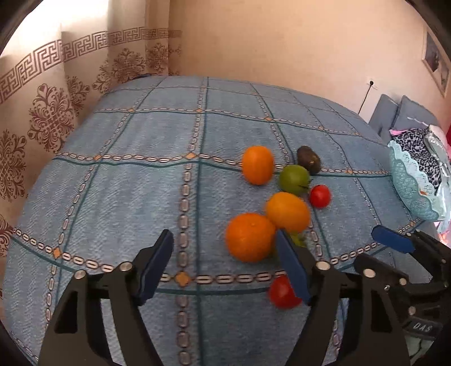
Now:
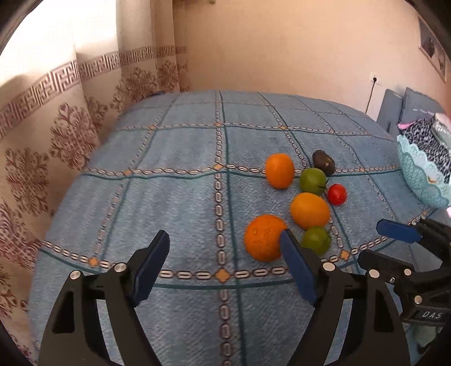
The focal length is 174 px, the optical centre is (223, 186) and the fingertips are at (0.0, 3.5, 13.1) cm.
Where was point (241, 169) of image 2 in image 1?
[216, 160]
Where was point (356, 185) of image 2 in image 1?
[342, 188]
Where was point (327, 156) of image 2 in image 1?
[313, 153]
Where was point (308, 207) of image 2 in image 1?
[286, 208]
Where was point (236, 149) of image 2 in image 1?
[214, 138]
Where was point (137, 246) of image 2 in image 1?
[97, 239]
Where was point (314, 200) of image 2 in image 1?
[294, 201]
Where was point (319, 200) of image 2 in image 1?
[299, 201]
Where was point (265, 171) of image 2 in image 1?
[242, 164]
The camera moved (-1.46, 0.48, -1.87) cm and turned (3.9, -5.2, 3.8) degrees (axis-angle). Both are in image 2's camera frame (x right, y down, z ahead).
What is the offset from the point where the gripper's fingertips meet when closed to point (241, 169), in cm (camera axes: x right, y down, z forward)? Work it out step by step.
Match in image 1: (216, 160)
Lens distortion: small
Without the rotation = (216, 160) rotated by (-3.9, 5.2, -3.8) degrees = (230, 172)
Disparity in x = 230 − 241 = -11 px
Pixels from centre = 230 − 223 = 7 px
Depth = (focal length × move right − pixels from centre × move ahead) / disparity = (174 × (-1.46) − 7 × (-1.87)) / (-11) = (-254.04 − (-13.09)) / (-11) = -240.95 / (-11) = 21.9 cm
Right of the camera = (x − centre x) × depth / focal length = (241 − 223) × 21.9 / 174 = 2.3 cm
Down from the camera = (y − centre y) × depth / focal length = (169 − 186) × 21.9 / 174 = -2.1 cm
Offset = (right, down, depth) − fingertips = (2.3, -2.1, 21.9) − (0.0, 3.5, 13.1) = (2.3, -5.6, 8.8) cm
Between the fingers? no
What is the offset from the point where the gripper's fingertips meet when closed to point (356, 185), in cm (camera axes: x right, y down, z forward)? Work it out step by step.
Match in image 1: (342, 188)
Lens distortion: too large to triangulate
Estimated depth ≈ 20.8 cm
Right of the camera ≈ 20.3 cm
Down from the camera ≈ 0.0 cm
Offset = (right, down, depth) − fingertips = (20.3, 0.0, 20.8) − (0.0, 3.5, 13.1) = (20.3, -3.5, 7.7) cm
Between the fingers? no
